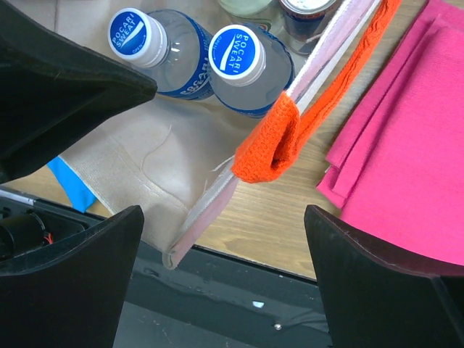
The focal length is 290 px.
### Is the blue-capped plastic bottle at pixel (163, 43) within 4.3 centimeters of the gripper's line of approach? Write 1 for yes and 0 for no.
0

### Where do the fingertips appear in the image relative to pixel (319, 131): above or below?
below

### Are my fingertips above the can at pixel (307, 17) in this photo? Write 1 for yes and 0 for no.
0

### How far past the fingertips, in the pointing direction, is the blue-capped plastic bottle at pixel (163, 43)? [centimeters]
9.9

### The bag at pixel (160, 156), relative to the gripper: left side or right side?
left

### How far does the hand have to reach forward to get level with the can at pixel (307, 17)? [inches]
5.9

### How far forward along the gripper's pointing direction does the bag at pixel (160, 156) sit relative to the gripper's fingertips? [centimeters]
4.2

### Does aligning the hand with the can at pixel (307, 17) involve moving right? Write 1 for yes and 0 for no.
1

